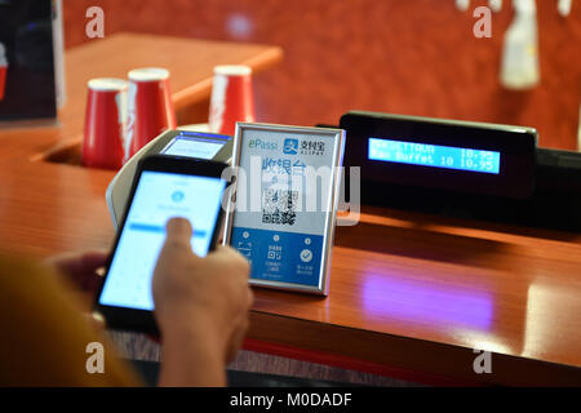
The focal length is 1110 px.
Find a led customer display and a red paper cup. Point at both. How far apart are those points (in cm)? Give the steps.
Led customer display: at (434, 155), depth: about 116.5 cm
Red paper cup: at (105, 124), depth: about 134.4 cm
Offset across the image: about 37.7 cm
Depth offset = 134.4 - 116.5 = 17.9 cm
Straight-line distance = sqrt(offset across the image^2 + depth offset^2) = sqrt(37.7^2 + 17.9^2) = 41.7 cm
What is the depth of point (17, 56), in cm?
147.4
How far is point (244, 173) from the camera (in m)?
1.07
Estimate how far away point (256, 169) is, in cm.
106.8
